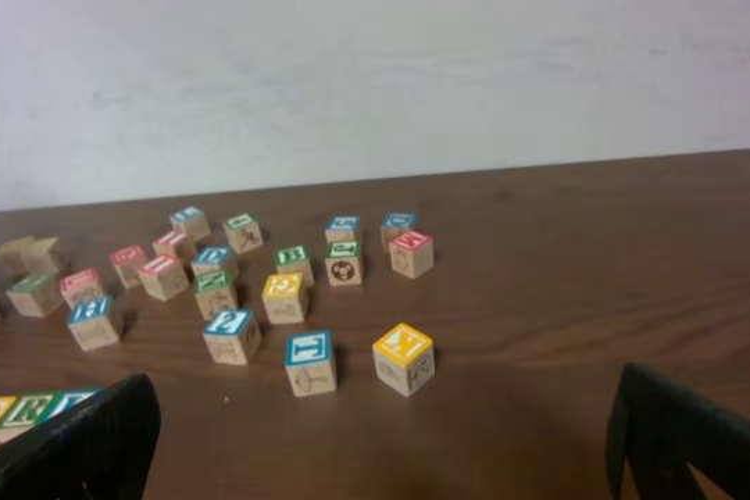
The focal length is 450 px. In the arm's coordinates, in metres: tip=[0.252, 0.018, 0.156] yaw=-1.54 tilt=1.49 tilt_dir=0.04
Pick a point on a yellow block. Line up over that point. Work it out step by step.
Yellow block: pixel (404, 342)
Where the gripper would land: below the image
Error right in the image ≈ 0.001 m
Error up in the image ≈ 0.166 m
Image right, in the arm's axes = (cos(yaw), sin(yaw)) = (cos(-1.54), sin(-1.54)) = (0.031, -1.000)
Image up, in the arm's axes = (-sin(yaw), cos(yaw)) = (1.000, 0.031)
Move = error right · image right + error up · image up = 0.001 · (0.031, -1.000) + 0.166 · (1.000, 0.031) = (0.166, 0.004) m
Target = tip + move = (0.252, 0.018) + (0.166, 0.004) = (0.418, 0.022) m
Distance to move = √(0.166² + 0.004²) = 0.166 m
Lined up before moving (within 0.02 m)? 0.166 ≥ 0.02, so no
